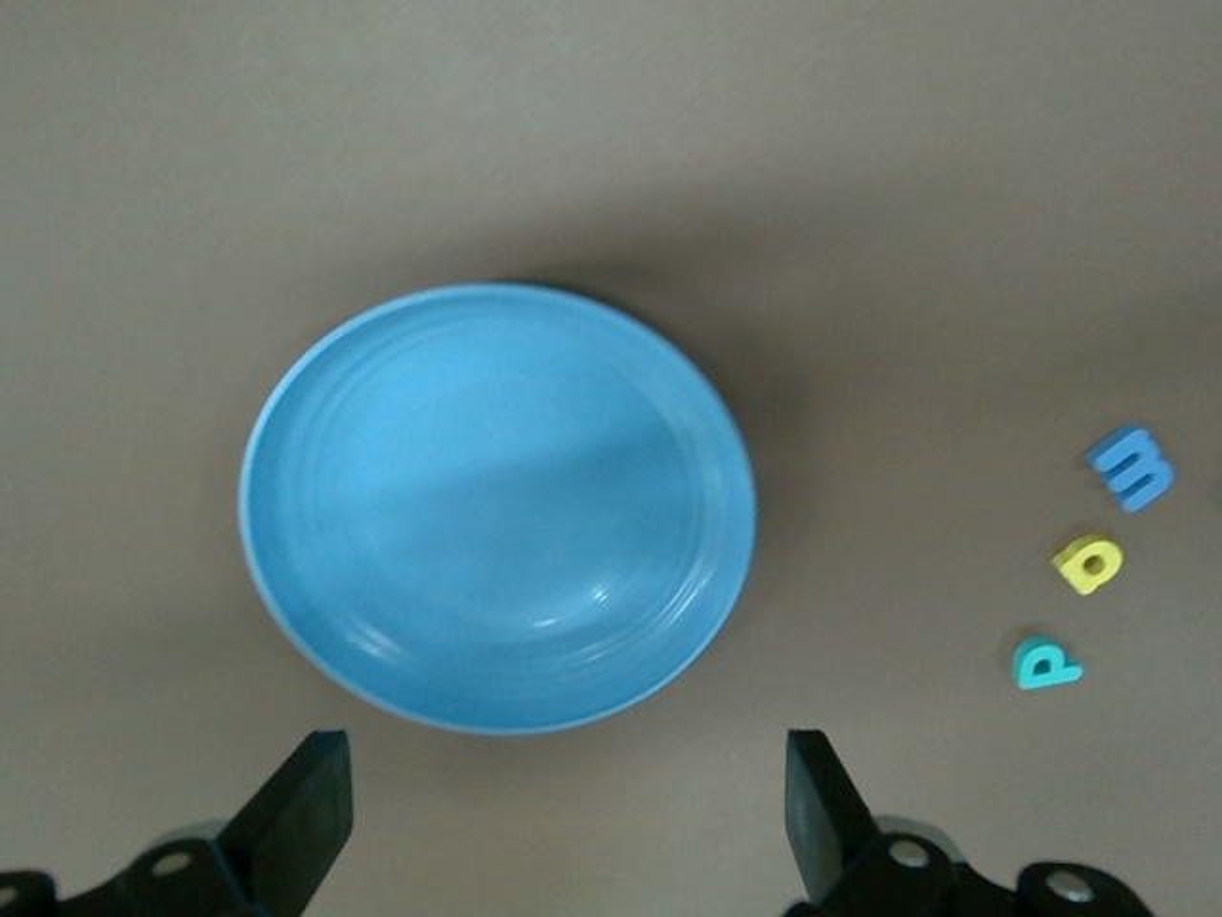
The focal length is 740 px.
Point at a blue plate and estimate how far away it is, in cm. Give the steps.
Pixel: (499, 497)
Endpoints: (239, 509), (753, 509)
Size in pixels = 753 - 239 = 514 px
True size ≈ 19.4 cm
Depth = focal length · true size / size in pixels = 740 · 19.4 / 514 = 27.9 cm
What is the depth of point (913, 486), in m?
0.319
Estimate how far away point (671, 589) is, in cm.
31.8
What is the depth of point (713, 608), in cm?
30.9
